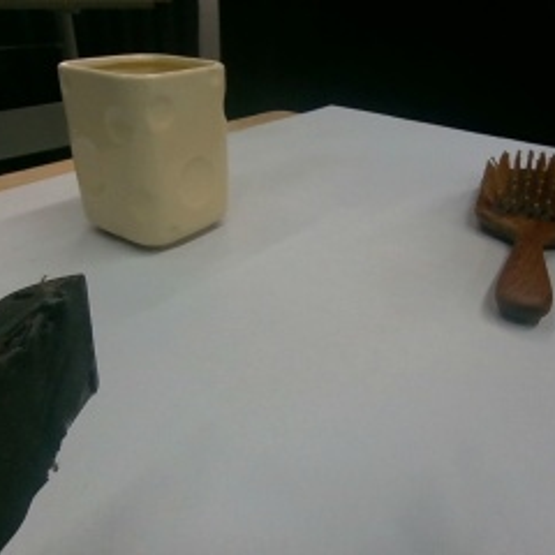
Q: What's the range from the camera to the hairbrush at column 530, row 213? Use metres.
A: 0.37 metres
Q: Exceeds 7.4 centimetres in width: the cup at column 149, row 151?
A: Yes
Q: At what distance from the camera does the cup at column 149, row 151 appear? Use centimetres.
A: 29 centimetres
